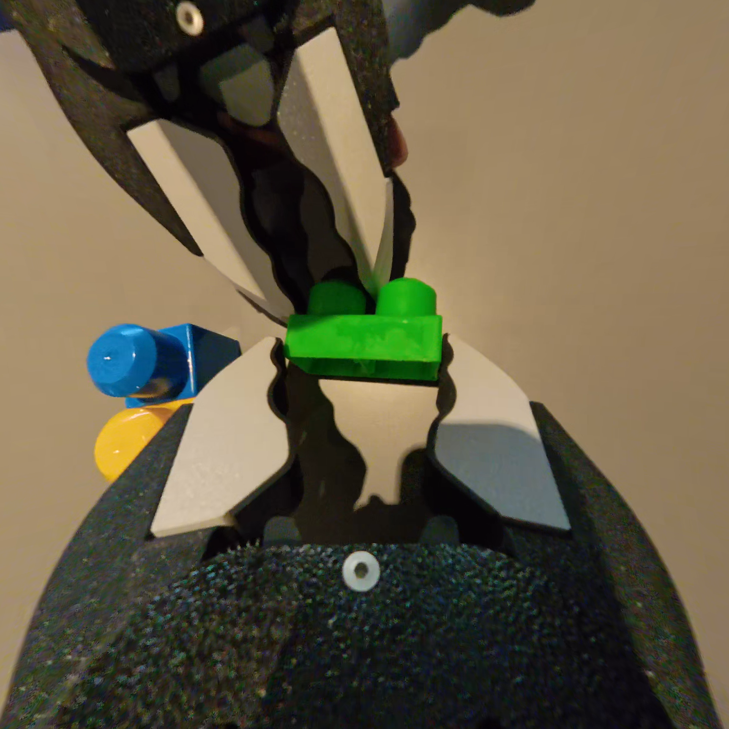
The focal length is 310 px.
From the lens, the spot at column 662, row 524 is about 128 millimetres away.
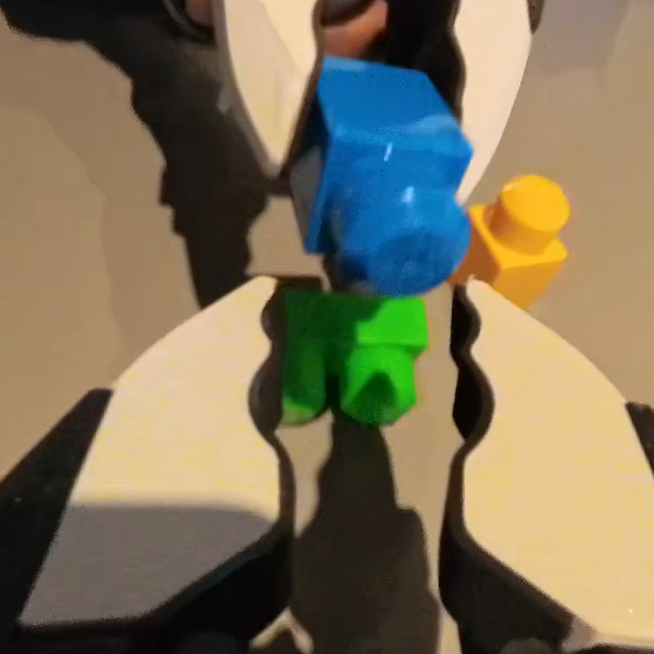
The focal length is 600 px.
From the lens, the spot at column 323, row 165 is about 121 millimetres away.
